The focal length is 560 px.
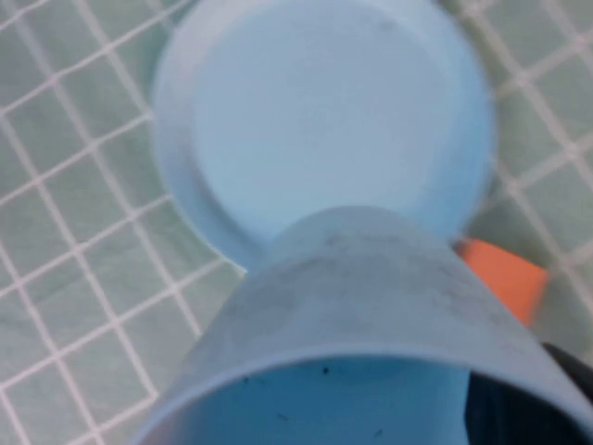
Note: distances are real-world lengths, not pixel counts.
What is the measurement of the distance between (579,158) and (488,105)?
0.064 m

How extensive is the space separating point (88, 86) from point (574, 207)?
30.1 cm

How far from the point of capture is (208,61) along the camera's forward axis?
33.9cm

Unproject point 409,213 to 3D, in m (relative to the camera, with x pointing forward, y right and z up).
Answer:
(0.326, 0.070, 0.009)

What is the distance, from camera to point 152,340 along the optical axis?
335 millimetres

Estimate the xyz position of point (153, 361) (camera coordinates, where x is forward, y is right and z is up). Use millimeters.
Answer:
(334, -81, -79)

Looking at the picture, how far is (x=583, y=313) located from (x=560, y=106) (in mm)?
123

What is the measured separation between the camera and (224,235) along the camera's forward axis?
1.075 ft

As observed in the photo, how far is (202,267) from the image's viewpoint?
13.12 inches

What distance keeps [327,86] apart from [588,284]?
19.1 cm

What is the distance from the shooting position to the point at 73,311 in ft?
1.113

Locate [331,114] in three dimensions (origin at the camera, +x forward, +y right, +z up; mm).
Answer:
(336, 25, 69)

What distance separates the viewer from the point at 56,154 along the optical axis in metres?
0.345

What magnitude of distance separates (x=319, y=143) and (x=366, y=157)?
2.9cm

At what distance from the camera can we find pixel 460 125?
0.330 m

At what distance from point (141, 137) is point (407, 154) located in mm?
161

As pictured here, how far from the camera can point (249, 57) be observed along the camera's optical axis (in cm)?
34.1

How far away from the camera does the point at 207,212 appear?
12.90 inches
